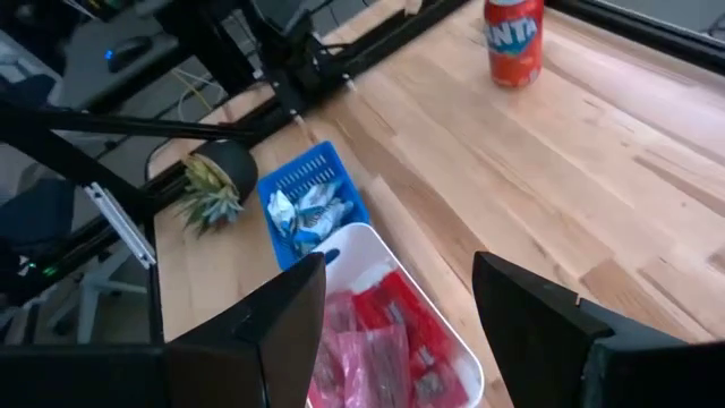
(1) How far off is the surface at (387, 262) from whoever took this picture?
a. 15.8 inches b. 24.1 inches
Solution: a
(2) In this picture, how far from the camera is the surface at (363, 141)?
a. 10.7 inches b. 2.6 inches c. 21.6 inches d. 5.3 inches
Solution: c
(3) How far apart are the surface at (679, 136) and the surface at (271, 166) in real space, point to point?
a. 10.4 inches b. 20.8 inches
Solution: b
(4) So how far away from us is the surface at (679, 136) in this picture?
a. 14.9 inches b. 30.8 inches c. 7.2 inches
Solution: a
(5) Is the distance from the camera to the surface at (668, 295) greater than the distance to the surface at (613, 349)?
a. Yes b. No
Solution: a
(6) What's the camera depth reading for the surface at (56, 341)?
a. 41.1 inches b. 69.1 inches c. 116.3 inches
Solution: b
